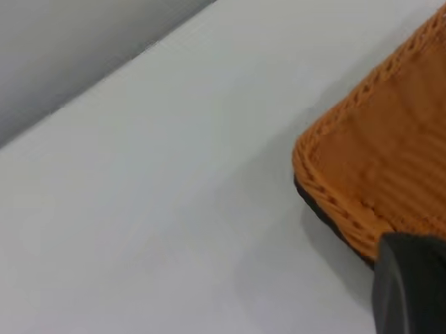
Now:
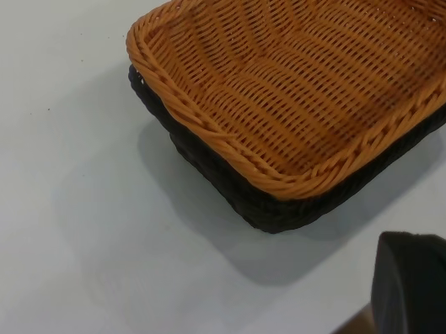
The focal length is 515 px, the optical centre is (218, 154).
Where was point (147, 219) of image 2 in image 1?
[325, 306]
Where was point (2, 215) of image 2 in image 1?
[197, 305]
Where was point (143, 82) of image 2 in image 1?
[311, 193]
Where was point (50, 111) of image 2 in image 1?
[220, 198]
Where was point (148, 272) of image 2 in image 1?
out of view
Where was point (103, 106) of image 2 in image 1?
[266, 188]
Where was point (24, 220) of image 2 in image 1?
[216, 309]
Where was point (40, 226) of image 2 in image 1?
[230, 315]
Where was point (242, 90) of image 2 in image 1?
[406, 174]
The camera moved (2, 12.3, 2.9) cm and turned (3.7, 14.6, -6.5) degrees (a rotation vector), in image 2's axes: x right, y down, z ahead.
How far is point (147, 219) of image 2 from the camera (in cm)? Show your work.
Same point in image 1: (325, 306)
Lens distortion: small
Corrected for the turn = (325, 306) rotated by (-3.7, -14.6, 6.5) degrees = (174, 344)
Shift in y = 344 − 219 = 125 px
Pixels from centre = 344 − 154 = 190 px
Depth = (focal length × move down − pixels from centre × move ahead) ÷ shift = (515 × 12.3 − 190 × 2.9) ÷ 125 = (6334.5 − 551) ÷ 125 = 5783.5 ÷ 125 = 46.3 cm
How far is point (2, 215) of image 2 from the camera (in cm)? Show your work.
Same point in image 1: (197, 305)
Lens distortion: small
Corrected for the turn = (197, 305) rotated by (-3.7, -14.6, 6.5) degrees = (39, 339)
Shift in y = 339 − 215 = 124 px
Pixels from centre = 339 − 154 = 185 px
Depth = (focal length × move down − pixels from centre × move ahead) ÷ shift = (515 × 12.3 − 185 × 2.9) ÷ 124 = (6334.5 − 536.5) ÷ 124 = 5798 ÷ 124 = 46.8 cm
